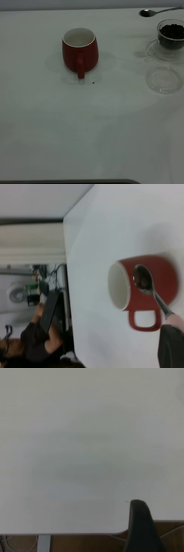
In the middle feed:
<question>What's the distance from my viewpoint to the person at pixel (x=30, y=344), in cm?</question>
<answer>~205.7 cm</answer>
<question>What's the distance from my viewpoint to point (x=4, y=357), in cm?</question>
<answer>~202.2 cm</answer>
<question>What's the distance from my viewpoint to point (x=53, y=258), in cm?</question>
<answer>~99.3 cm</answer>
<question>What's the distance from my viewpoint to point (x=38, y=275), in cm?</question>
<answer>~231.1 cm</answer>
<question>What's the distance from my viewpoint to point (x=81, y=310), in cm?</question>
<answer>~84.1 cm</answer>
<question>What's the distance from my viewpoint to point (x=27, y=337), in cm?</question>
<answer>~208.6 cm</answer>
